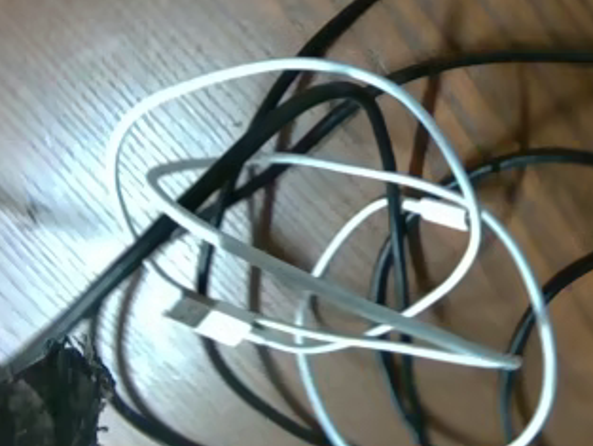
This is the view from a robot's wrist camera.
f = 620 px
For this image, determine the depth of the spot at (139, 410). In meters, please.
Around 0.265m.
Which has the larger depth value, the spot at (315, 179) or the spot at (0, 295)?
The spot at (0, 295).
Could you estimate how far the spot at (59, 147) is from the camera (meters)?
Around 0.238m.
